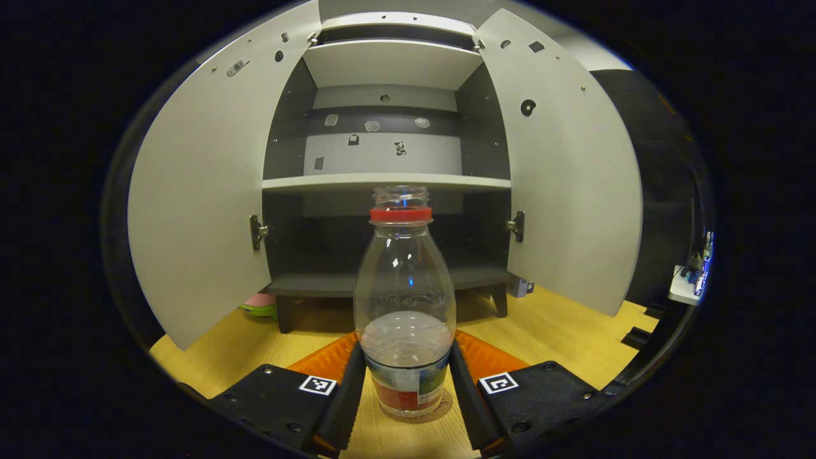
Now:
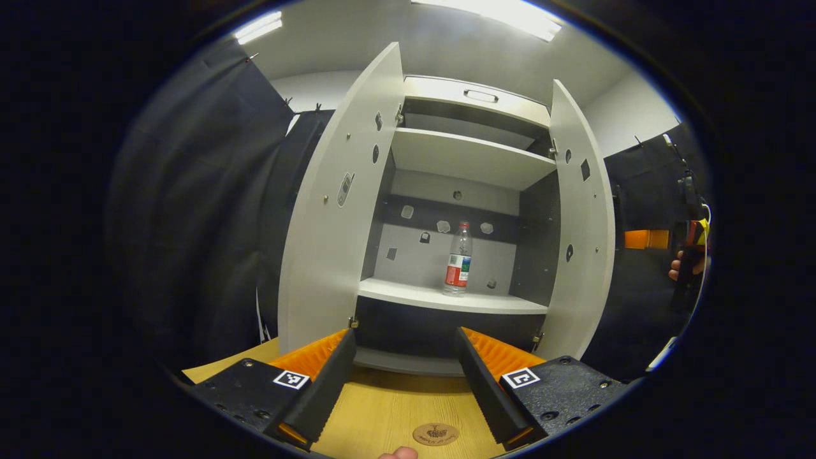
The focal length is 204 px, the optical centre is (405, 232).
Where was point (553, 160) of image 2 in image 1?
[479, 53]
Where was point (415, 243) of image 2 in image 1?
[343, 147]
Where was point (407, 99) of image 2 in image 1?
[324, 30]
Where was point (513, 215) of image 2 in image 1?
[451, 111]
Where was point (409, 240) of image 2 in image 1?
[336, 146]
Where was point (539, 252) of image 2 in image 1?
[484, 134]
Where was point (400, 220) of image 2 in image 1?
[324, 129]
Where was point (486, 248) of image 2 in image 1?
[424, 142]
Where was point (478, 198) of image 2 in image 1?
[408, 99]
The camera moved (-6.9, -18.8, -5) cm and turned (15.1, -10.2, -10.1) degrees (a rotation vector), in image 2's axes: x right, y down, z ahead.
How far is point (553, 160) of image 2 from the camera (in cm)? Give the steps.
Match in image 1: (479, 53)
Lens distortion: too large to triangulate
Estimated depth ~ 43.3 cm
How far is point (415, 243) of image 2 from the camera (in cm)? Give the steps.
Match in image 1: (343, 147)
Lens distortion: too large to triangulate
Estimated depth ~ 66.2 cm
